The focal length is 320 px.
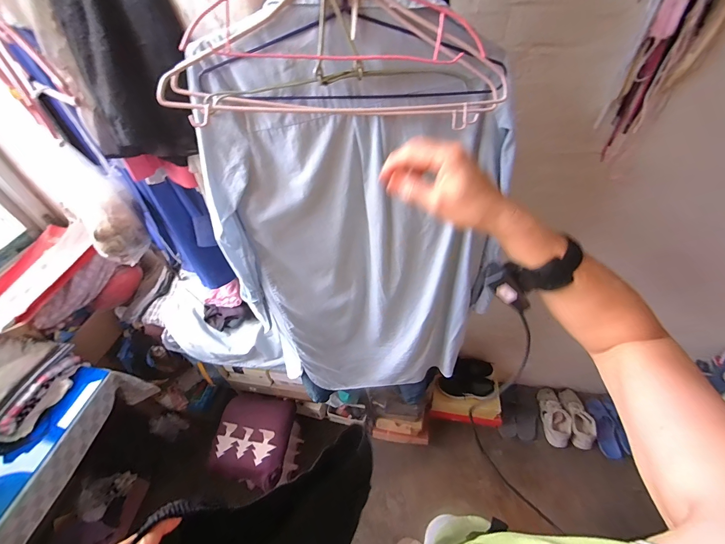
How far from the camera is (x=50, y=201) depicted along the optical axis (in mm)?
1174

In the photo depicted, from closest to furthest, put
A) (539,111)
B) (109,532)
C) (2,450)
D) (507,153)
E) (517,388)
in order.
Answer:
(507,153), (539,111), (2,450), (109,532), (517,388)

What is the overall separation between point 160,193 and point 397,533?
1463mm

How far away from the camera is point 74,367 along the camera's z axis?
101.1 cm

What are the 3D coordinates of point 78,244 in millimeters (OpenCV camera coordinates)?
(-991, -95, 1110)

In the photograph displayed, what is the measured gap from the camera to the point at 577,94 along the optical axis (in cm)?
70.3

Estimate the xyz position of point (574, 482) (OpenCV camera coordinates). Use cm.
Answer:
(87.2, 86.2, 130.3)

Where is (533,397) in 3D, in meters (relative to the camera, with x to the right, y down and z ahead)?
(0.838, 0.613, 1.555)

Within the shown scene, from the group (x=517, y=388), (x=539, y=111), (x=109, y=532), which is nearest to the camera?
(x=539, y=111)

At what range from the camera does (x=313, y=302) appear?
728 millimetres

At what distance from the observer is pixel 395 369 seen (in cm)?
89.2

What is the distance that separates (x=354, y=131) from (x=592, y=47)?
21.78 inches

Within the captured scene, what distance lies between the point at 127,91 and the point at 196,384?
1319 mm

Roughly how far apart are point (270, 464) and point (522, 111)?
137.1 centimetres

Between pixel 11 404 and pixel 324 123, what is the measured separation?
1.15 metres

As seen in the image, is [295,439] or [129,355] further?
[295,439]

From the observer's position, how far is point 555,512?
125.0 centimetres

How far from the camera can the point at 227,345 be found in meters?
1.05

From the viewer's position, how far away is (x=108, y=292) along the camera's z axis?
1.20 meters

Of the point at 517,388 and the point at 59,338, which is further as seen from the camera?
the point at 517,388

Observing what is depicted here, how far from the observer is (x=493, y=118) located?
1.589 feet

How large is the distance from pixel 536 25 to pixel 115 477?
1968mm

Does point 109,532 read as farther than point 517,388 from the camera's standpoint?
No
